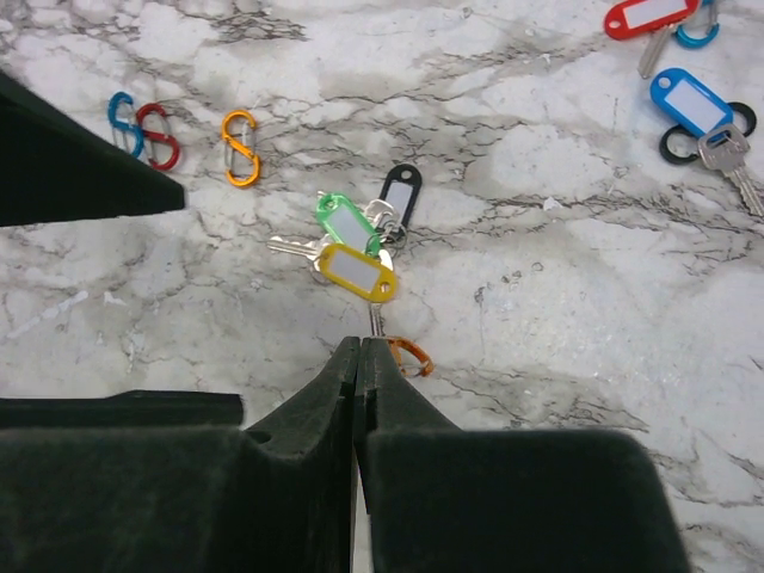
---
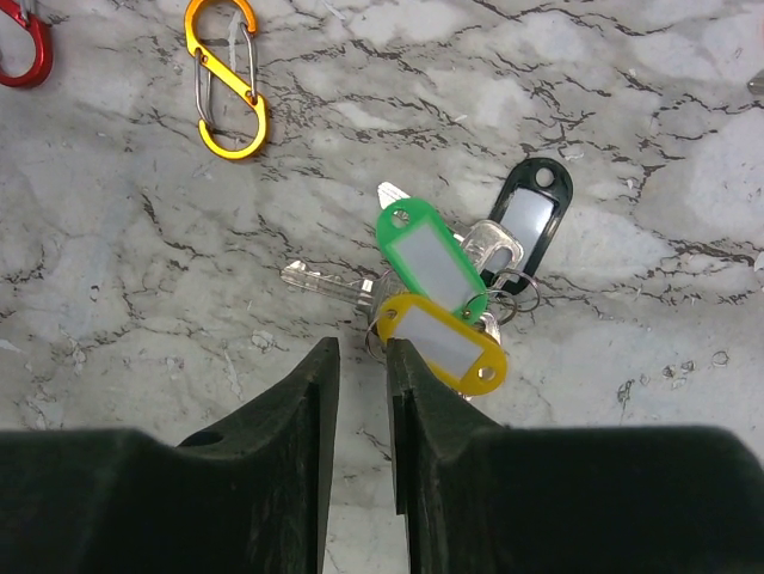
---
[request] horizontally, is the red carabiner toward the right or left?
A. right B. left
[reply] B
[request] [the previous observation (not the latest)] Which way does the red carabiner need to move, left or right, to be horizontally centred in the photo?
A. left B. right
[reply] B
